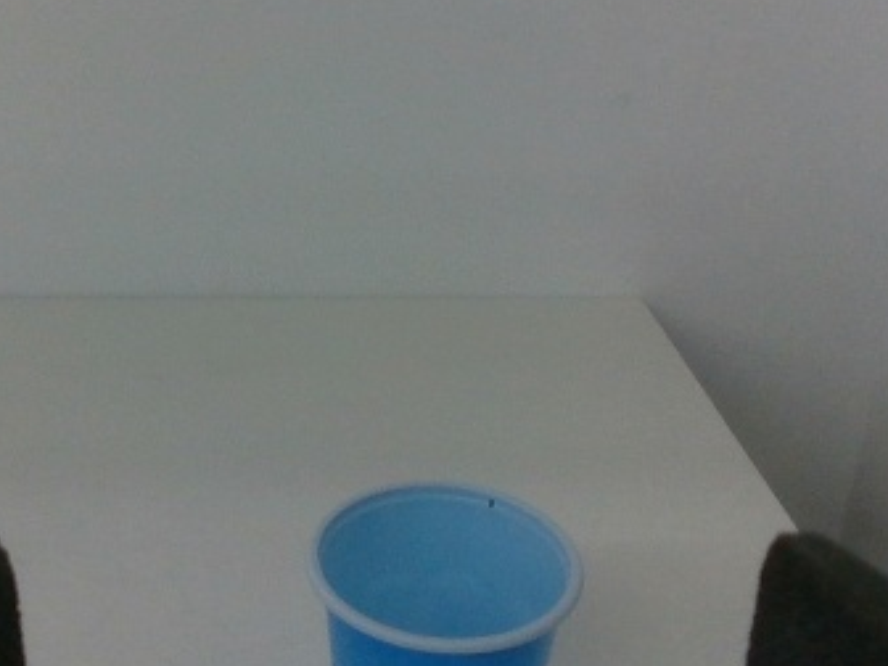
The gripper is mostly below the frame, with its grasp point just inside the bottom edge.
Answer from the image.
The cup at 445,569 is located 0.228 m from the end effector's fingertips.
